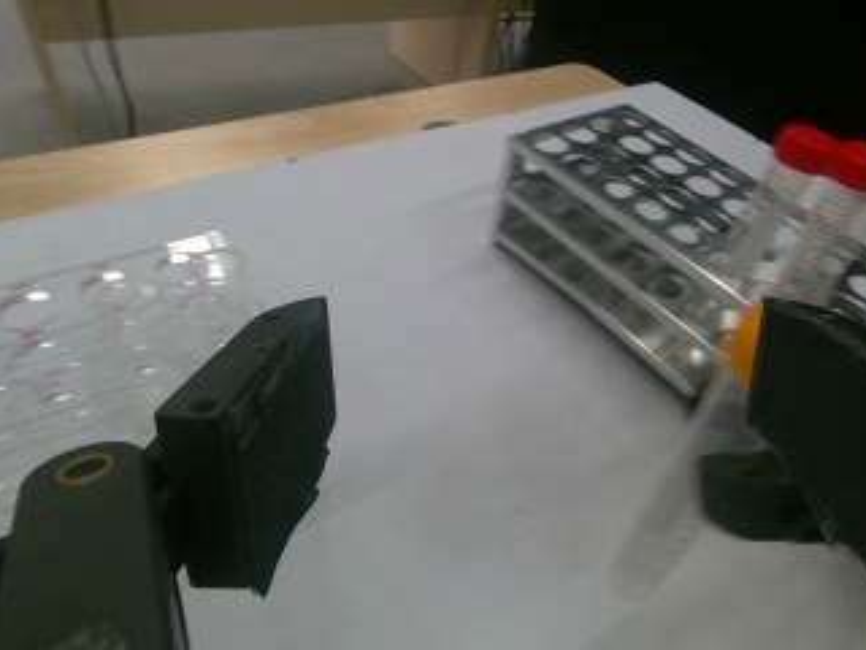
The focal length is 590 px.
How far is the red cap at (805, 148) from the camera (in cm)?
20.4
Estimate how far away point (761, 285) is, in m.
0.254
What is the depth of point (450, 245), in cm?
36.1
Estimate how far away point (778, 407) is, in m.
0.092
